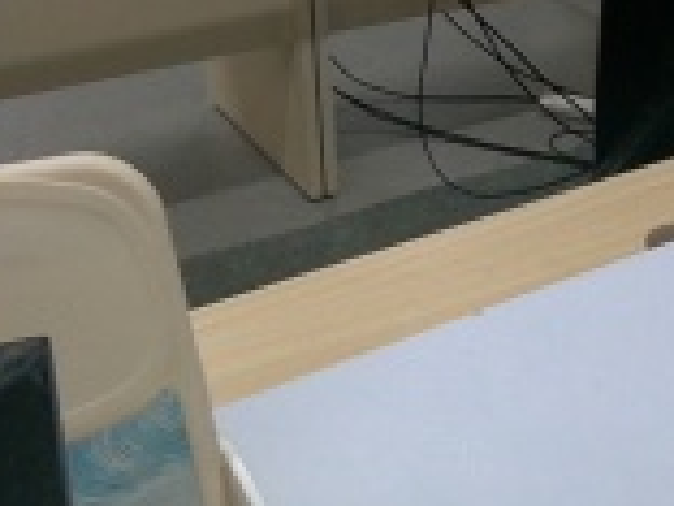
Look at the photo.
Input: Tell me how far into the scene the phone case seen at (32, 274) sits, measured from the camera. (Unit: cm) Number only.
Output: 19.8
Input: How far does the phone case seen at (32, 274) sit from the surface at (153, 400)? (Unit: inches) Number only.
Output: 1.5
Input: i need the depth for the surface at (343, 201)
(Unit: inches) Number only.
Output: 73.6
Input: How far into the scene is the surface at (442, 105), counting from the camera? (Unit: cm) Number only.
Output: 221.6
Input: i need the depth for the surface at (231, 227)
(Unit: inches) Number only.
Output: 72.2
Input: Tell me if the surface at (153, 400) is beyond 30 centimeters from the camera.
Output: No.
